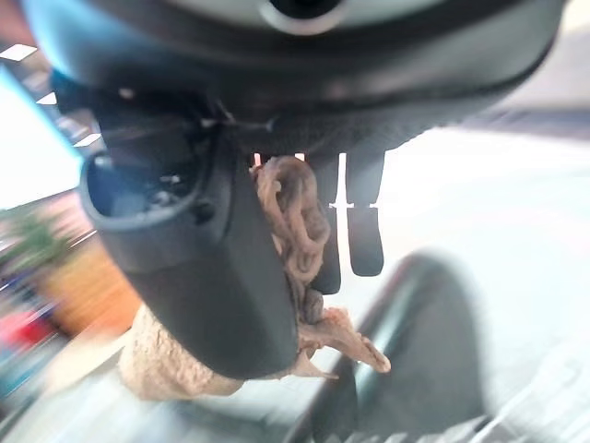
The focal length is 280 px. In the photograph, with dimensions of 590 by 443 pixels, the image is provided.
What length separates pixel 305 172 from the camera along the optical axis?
0.10 m

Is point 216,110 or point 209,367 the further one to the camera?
point 209,367

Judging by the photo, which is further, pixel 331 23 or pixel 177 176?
pixel 177 176

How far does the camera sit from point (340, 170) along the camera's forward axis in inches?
4.20

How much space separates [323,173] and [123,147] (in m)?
0.07

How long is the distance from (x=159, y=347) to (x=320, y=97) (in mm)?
149

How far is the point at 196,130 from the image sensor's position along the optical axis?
0.198 ft

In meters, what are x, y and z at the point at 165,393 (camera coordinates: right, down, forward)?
(-0.073, 0.094, 0.160)

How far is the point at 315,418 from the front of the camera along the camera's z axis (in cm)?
17.5

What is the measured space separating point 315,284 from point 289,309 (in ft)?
0.09

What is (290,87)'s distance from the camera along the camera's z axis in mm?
51

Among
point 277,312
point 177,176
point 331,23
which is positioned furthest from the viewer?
point 277,312

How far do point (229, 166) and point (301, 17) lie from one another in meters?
0.03

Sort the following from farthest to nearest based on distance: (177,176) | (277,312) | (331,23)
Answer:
(277,312) → (177,176) → (331,23)

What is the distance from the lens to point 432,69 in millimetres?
46

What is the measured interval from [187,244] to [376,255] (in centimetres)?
9.4

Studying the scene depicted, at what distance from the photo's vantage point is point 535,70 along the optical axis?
48mm

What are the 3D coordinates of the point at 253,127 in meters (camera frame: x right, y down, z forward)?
(-0.009, -0.022, 0.060)

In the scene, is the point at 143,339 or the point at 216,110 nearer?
the point at 216,110

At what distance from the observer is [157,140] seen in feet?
0.20

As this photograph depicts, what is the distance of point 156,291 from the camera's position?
67 mm

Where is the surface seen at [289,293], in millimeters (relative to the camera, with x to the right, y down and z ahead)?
(-2, 22, 97)
